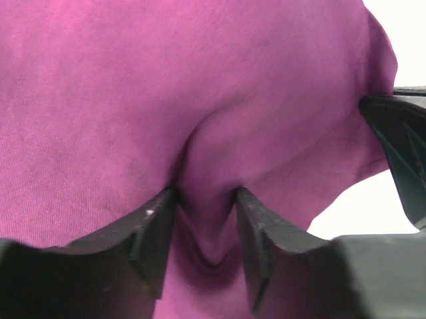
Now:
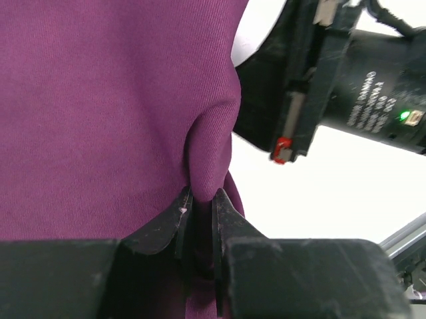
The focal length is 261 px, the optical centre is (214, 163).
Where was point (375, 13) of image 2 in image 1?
out of view
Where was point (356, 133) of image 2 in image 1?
moved
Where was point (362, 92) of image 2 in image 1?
out of view
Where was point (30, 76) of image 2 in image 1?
out of view
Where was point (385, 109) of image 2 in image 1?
out of view
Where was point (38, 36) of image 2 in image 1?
out of view
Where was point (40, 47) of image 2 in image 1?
out of view
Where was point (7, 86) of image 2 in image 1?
out of view
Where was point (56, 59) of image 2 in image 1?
out of view
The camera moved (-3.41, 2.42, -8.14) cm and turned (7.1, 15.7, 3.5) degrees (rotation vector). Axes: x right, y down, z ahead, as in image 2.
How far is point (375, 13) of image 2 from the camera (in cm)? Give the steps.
In image 1: out of view, so can't triangulate
Estimated depth: about 12.7 cm
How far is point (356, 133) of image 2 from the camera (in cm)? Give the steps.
In image 1: it moved, so can't triangulate
Estimated depth: about 14.4 cm
